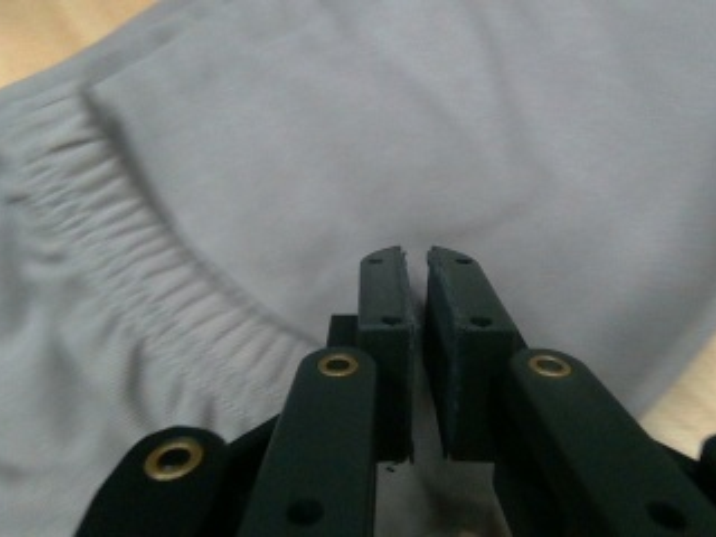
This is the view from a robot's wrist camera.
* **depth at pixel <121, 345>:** 0.097 meters.
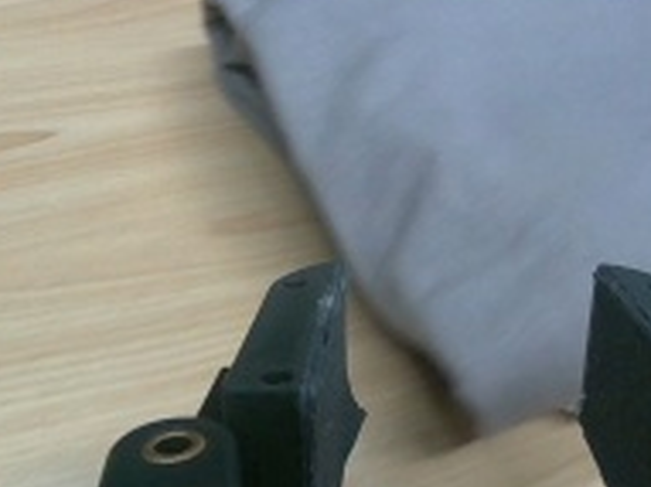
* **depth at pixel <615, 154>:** 0.192 meters.
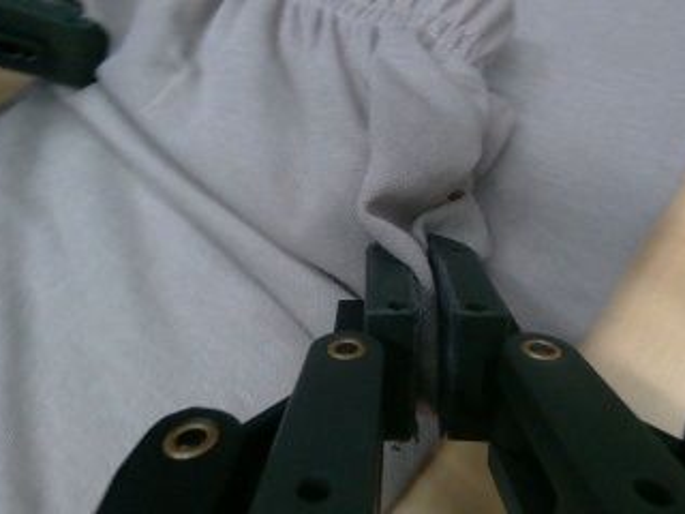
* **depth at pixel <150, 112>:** 0.163 meters.
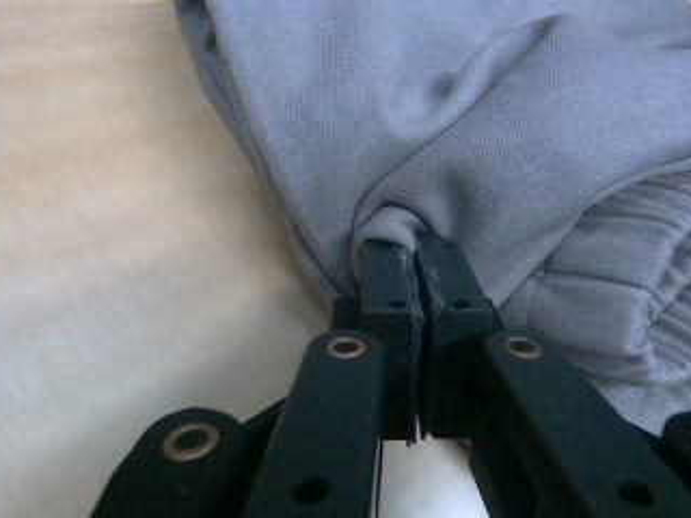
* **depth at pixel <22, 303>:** 0.104 meters.
